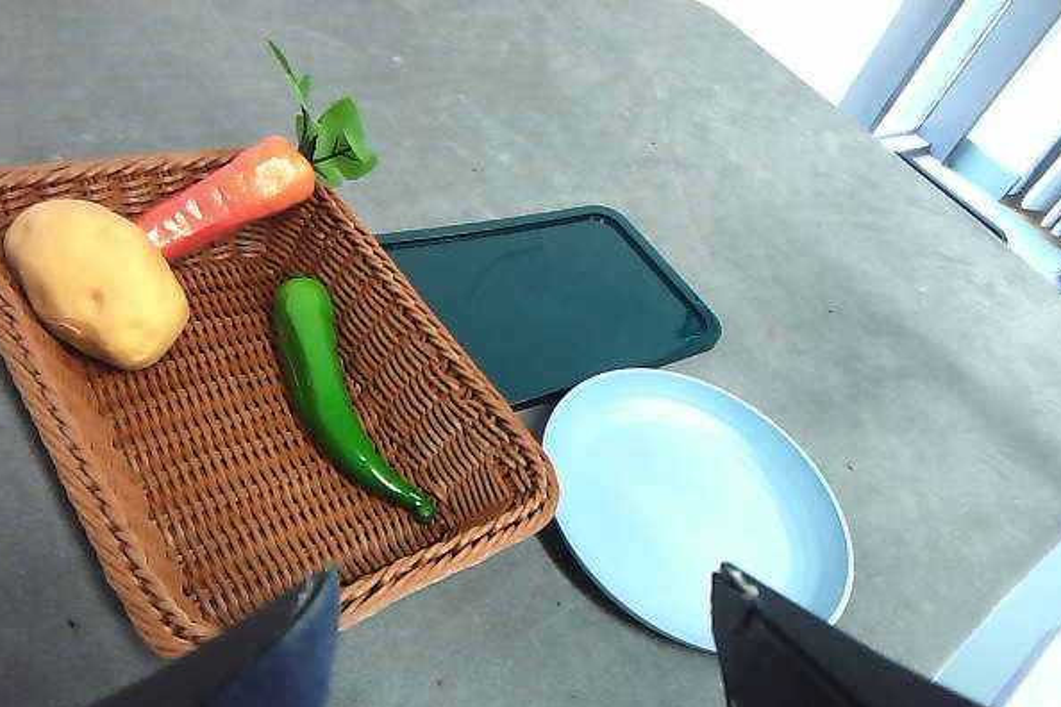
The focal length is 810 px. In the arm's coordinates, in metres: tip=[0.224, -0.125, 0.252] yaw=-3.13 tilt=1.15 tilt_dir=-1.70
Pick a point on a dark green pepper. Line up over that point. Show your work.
Dark green pepper: at (331, 388)
Where the gripper would land: below the image
Error right in the image ≈ -0.047 m
Error up in the image ≈ 0.230 m
Image right, in the arm's axes = (cos(yaw), sin(yaw)) = (cos(-3.13), sin(-3.13)) = (-1.000, -0.012)
Image up, in the arm's axes = (-sin(yaw), cos(yaw)) = (0.012, -1.000)
Move = error right × image right + error up × image up = -0.047 × (-1.000, -0.012) + 0.230 × (0.012, -1.000) = (0.050, -0.229) m
Target = tip + move = (0.224, -0.125) + (0.050, -0.229) = (0.274, -0.354) m
Length of the move = √(0.050² + (-0.229)²) = 0.234 m
Lined up before moving (within 0.02 m)? 0.234 ≥ 0.02, so no
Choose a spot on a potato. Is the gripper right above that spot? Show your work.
Potato: at (91, 282)
Where the gripper would land: below the image
Error right in the image ≈ -0.158 m
Error up in the image ≈ 0.232 m
Image right, in the arm's axes = (cos(yaw), sin(yaw)) = (cos(-3.13), sin(-3.13)) = (-1.000, -0.012)
Image up, in the arm's axes = (-sin(yaw), cos(yaw)) = (0.012, -1.000)
Move = error right × image right + error up × image up = -0.158 × (-1.000, -0.012) + 0.232 × (0.012, -1.000) = (0.161, -0.230) m
Target = tip + move = (0.224, -0.125) + (0.161, -0.230) = (0.385, -0.355) m
Length of the move = √(0.161² + (-0.230)²) = 0.281 m
Lined up (within 0.02 m)? 0.281 ≥ 0.02, so no
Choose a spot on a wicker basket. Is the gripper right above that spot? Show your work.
Wicker basket: at (84, 475)
Where the gripper would land: below the image
Error right in the image ≈ -0.127 m
Error up in the image ≈ 0.132 m
Image right, in the arm's axes = (cos(yaw), sin(yaw)) = (cos(-3.13), sin(-3.13)) = (-1.000, -0.012)
Image up, in the arm's axes = (-sin(yaw), cos(yaw)) = (0.012, -1.000)
Move = error right × image right + error up × image up = -0.127 × (-1.000, -0.012) + 0.132 × (0.012, -1.000) = (0.129, -0.130) m
Target = tip + move = (0.224, -0.125) + (0.129, -0.130) = (0.353, -0.255) m
Length of the move = √(0.129² + (-0.130)²) = 0.183 m
Lined up (within 0.02 m)? 0.183 ≥ 0.02, so no
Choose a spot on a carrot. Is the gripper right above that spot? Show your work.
Carrot: at (225, 195)
Where the gripper would land: below the image
Error right in the image ≈ -0.121 m
Error up in the image ≈ 0.319 m
Image right, in the arm's axes = (cos(yaw), sin(yaw)) = (cos(-3.13), sin(-3.13)) = (-1.000, -0.012)
Image up, in the arm's axes = (-sin(yaw), cos(yaw)) = (0.012, -1.000)
Move = error right × image right + error up × image up = -0.121 × (-1.000, -0.012) + 0.319 × (0.012, -1.000) = (0.125, -0.318) m
Target = tip + move = (0.224, -0.125) + (0.125, -0.318) = (0.349, -0.443) m
Length of the move = √(0.125² + (-0.318)²) = 0.342 m
Lined up (within 0.02 m)? 0.342 ≥ 0.02, so no
